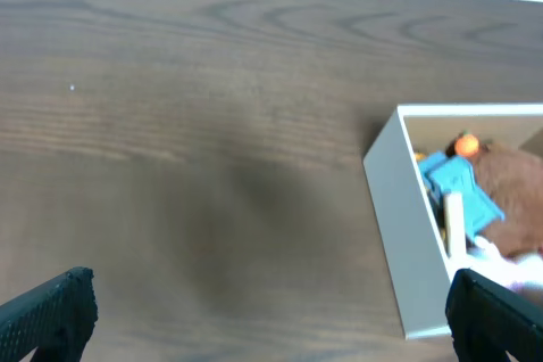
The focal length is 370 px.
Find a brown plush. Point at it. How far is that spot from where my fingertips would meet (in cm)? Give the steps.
Where the fingertips would meet: pixel (262, 288), depth ≈ 9.5 cm
Brown plush: pixel (525, 184), depth ≈ 32.9 cm
Forward = object depth - fingertip depth = 32.9 - 9.5 = 23.4 cm
Right of the fingertips ≈ 23.4 cm
Down from the fingertips ≈ -1.0 cm
Distance = √(forward² + right² + down²) = √(23.4² + 23.4² + (-1.0)²) = 33.1 cm
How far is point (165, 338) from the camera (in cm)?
31.5
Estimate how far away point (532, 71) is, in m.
0.535
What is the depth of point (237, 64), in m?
0.483
